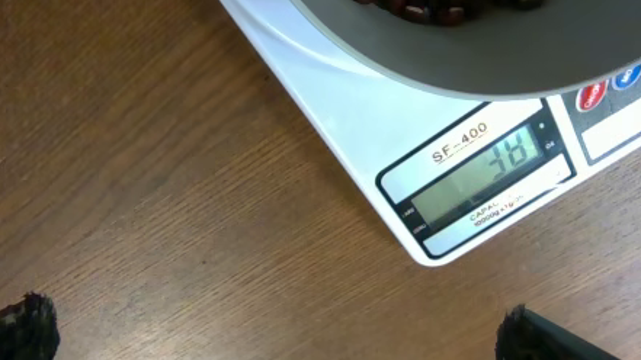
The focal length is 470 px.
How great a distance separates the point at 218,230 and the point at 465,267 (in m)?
0.118

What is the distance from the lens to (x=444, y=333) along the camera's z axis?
0.248m

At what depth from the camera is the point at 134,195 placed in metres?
0.192

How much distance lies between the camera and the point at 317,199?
20.6cm

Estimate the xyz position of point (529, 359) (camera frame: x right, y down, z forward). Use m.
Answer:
(0.039, 0.033, 0.091)

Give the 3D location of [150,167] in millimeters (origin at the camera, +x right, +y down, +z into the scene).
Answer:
(-70, -5, 188)

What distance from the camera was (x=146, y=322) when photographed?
22.1 cm

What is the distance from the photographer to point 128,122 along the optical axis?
179 mm

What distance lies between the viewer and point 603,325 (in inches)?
10.28

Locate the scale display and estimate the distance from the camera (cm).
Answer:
(481, 170), 18.8 cm

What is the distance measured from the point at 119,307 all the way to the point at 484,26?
19.1cm

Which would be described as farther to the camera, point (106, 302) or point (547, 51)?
point (106, 302)

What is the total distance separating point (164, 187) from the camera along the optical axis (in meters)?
0.193

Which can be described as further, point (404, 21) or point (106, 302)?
point (106, 302)

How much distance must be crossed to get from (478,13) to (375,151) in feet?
0.197

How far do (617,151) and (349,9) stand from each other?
14.2 centimetres

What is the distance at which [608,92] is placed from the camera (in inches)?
7.13

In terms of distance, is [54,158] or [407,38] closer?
[407,38]
